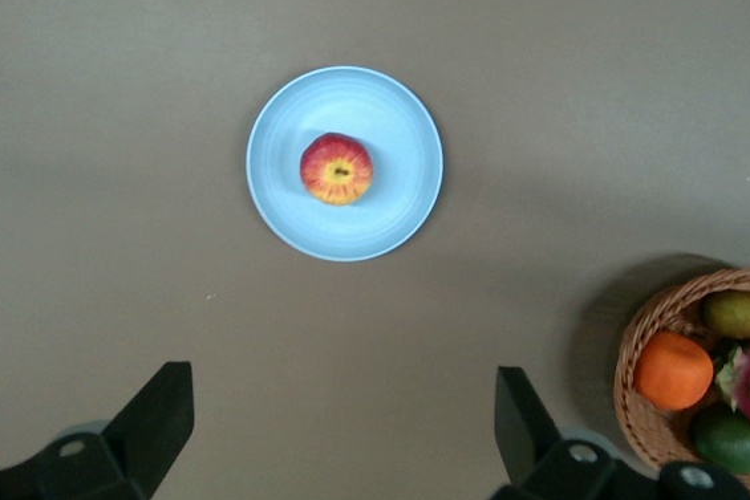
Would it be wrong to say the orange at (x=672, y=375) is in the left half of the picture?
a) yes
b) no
a) yes
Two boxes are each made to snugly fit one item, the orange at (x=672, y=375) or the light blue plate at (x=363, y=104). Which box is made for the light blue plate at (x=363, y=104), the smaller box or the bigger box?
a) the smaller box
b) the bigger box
b) the bigger box
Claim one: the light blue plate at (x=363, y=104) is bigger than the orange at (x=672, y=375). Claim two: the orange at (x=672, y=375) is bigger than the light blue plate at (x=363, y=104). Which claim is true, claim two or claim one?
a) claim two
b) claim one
b) claim one
